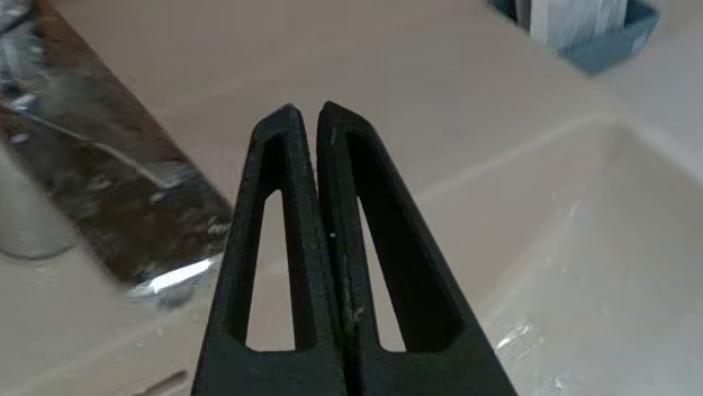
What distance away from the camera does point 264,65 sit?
389mm

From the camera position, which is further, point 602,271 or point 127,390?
point 602,271

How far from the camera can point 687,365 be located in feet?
1.255

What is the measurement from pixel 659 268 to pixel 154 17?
0.276 m

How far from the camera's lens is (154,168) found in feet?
0.661

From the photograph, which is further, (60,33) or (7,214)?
(7,214)

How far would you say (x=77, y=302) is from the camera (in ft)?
0.965

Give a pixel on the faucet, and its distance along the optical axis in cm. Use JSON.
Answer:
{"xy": [30, 120], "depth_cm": 22.2}

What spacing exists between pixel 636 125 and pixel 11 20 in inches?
12.21

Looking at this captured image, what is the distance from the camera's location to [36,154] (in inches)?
8.30

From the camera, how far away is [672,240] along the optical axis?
1.279 ft

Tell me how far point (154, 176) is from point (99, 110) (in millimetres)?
41

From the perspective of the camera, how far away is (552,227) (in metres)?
0.408

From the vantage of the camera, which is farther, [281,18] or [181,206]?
[281,18]

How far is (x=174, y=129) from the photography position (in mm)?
363

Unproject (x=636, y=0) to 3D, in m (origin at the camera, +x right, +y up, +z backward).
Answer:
(0.188, 0.134, -0.524)

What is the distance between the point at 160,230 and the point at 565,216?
0.900ft

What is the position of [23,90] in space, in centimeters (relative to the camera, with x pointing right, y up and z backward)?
(-11.0, 3.6, -23.2)
